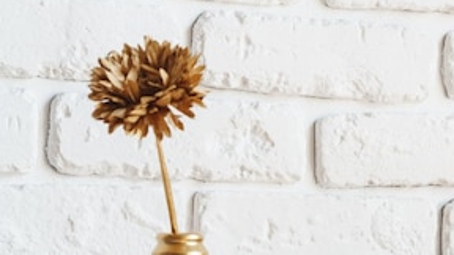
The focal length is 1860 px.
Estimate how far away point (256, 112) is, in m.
1.30
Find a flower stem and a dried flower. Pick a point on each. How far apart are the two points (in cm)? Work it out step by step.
Flower stem: pixel (167, 186), depth ≈ 110.6 cm
Dried flower: pixel (147, 95), depth ≈ 107.4 cm
Offset across the image ≈ 5.1 cm
Depth offset = 110.6 - 107.4 = 3.2 cm
Straight-line distance = √(offset across the image² + depth offset²) = √(5.1² + 3.2²) = 6.0 cm
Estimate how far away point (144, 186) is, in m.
1.28
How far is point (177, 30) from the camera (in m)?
1.28
